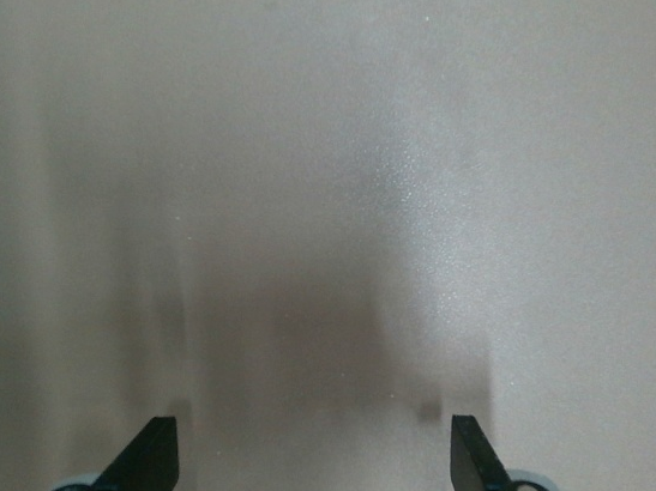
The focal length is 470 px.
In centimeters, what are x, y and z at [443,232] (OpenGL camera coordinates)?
(4.0, 0.4, -15.9)

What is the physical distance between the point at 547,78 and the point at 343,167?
0.076m

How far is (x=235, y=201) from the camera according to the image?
0.161 meters

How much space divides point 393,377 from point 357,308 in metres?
0.027

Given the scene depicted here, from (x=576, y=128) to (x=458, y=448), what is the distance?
113 millimetres

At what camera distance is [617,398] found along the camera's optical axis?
0.158 metres

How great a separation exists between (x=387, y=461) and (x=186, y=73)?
0.498ft

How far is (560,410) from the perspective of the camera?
0.159 m

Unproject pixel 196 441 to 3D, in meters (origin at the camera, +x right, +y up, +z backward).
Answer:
(-0.046, -0.069, -0.164)

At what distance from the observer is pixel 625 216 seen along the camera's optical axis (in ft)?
0.513

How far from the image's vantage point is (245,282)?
162 millimetres

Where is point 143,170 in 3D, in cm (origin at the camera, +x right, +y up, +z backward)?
(-6.3, 2.6, -16.2)

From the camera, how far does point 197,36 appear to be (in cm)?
16.0

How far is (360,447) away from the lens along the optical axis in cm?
16.2

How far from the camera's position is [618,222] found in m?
0.157

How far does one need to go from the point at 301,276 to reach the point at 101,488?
0.269 feet

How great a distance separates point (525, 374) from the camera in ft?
0.522

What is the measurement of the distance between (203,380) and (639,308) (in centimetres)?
15.4
